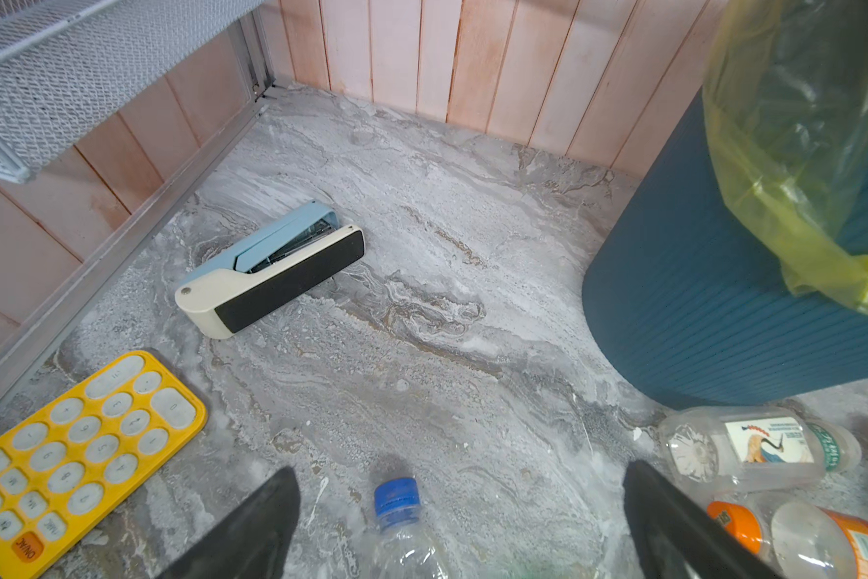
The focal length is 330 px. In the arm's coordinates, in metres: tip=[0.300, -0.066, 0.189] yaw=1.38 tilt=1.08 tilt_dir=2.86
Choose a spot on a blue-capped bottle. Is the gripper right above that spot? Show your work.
Blue-capped bottle: at (395, 500)
Where the gripper would land: (418, 517)
Error right in the image ≈ -0.016 m
Error up in the image ≈ 0.008 m
Image right, in the arm's axes = (cos(yaw), sin(yaw)) = (cos(1.38), sin(1.38)) = (0.190, 0.982)
Image up, in the arm's axes = (-sin(yaw), cos(yaw)) = (-0.982, 0.190)
Move = error right × image right + error up × image up = -0.016 × (0.190, 0.982) + 0.008 × (-0.982, 0.190) = (-0.011, -0.014) m
New position = tip + move = (0.300, -0.066) + (-0.011, -0.014) = (0.289, -0.080) m
Length of the move = √((-0.011)² + (-0.014)²) = 0.018 m
Lined up (within 0.02 m)? 0.018 < 0.02, so yes
